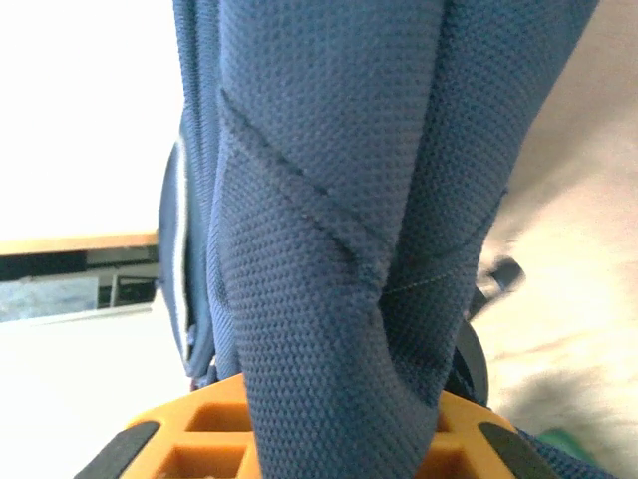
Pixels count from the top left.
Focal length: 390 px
Looking at this photo, what's the depth of the surface at column 585, row 382 (m)? Leave out the unit.
0.131

Can you tell me whether the surface at column 533, row 31 or the surface at column 158, row 194 is closer to the camera?
surface at column 533, row 31

Give the depth of the surface at column 451, row 459 relative to the camera. Report lengths in m. Leave out the unit.
0.058

Distance from the surface at column 533, row 31 to the surface at column 631, row 215 (m)? Leave out the unit.
0.099

Depth estimate for the surface at column 423, row 267, please. Report lengths in m. Leave out the unit.
0.054

how far between the surface at column 492, row 152 and the surface at column 451, row 459
Report lengths in m. Leave out the unit.
0.045

How far away from the viewer does the surface at column 631, row 215 sit (m)? Leave out the unit.
0.117

